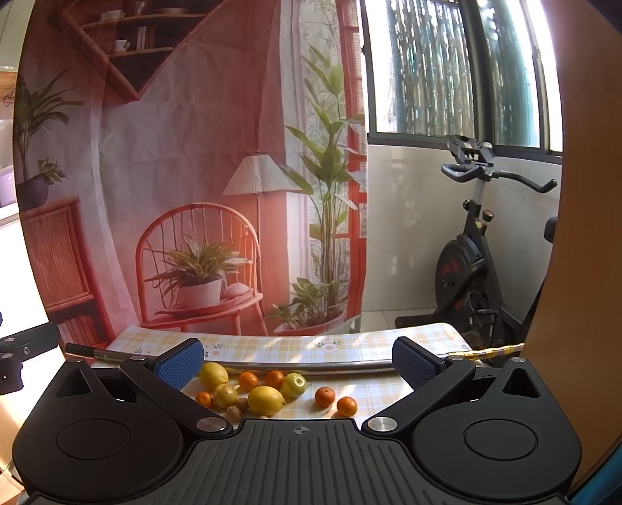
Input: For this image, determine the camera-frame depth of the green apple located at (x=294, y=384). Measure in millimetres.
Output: approximately 501 millimetres
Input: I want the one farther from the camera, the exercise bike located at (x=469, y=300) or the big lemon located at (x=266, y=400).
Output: the exercise bike
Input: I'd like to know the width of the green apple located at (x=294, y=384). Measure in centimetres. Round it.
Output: approximately 5 centimetres
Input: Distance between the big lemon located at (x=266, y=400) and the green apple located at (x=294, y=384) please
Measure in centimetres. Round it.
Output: approximately 7 centimetres
